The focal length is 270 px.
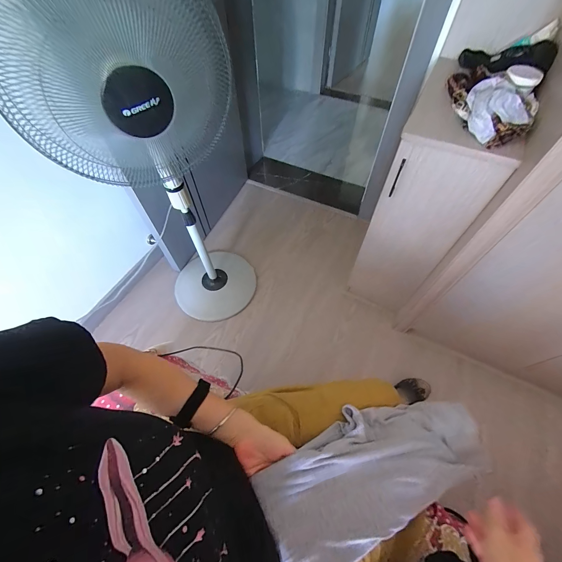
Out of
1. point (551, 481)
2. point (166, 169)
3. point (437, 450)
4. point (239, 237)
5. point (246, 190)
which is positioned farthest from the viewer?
point (246, 190)

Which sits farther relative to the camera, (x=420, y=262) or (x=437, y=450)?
(x=420, y=262)

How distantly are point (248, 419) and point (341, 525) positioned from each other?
0.197 m

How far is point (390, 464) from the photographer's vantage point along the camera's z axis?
468 mm

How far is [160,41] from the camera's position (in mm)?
578

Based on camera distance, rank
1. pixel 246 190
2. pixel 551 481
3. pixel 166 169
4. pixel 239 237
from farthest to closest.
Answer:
pixel 246 190
pixel 239 237
pixel 551 481
pixel 166 169

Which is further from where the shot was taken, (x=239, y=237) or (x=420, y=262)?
(x=239, y=237)

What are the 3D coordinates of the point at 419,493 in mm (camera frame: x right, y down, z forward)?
(232, 357, 456)

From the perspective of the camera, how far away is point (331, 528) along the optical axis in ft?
1.276

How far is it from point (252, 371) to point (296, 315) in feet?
1.017

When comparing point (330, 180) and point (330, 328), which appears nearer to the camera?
point (330, 328)

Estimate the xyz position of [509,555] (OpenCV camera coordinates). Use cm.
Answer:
(26.0, 31.3, 31.0)

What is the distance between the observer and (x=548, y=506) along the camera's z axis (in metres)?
0.898

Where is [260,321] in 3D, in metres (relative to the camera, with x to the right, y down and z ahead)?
(-0.092, 0.181, 1.217)

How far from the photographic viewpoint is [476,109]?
61.3cm

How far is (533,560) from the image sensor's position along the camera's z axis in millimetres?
302

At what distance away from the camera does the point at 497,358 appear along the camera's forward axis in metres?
1.015

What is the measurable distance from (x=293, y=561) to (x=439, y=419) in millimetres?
376

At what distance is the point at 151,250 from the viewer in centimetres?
136.0

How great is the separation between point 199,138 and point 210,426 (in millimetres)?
644

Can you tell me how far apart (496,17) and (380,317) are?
101.4 cm

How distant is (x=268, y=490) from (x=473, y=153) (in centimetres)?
77.7

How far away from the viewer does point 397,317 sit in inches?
46.69
